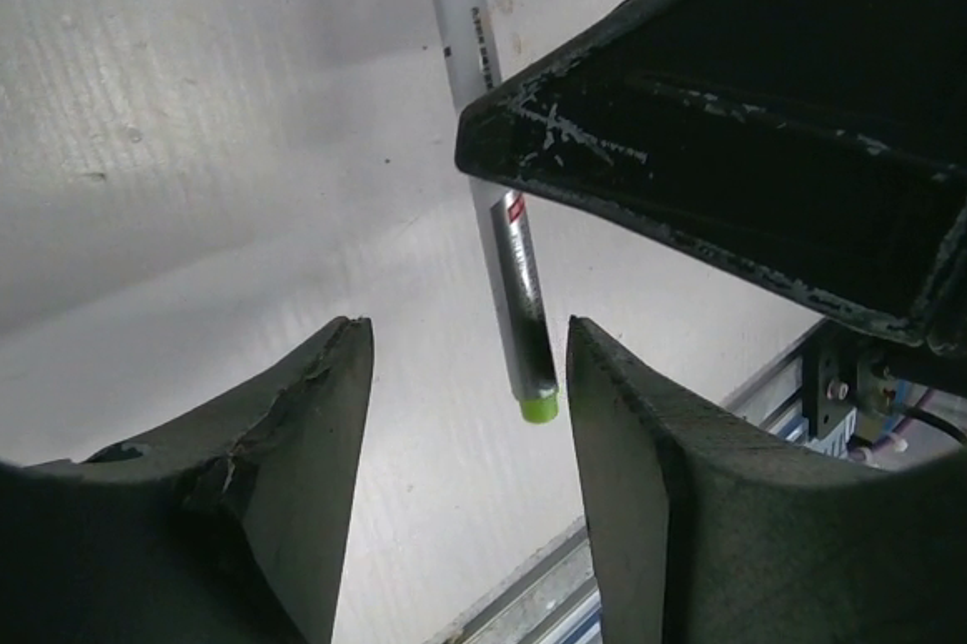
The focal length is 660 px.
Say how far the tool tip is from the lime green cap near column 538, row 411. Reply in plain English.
The lime green cap near column 538, row 411 sits 0.024 m from the gripper's fingertips.

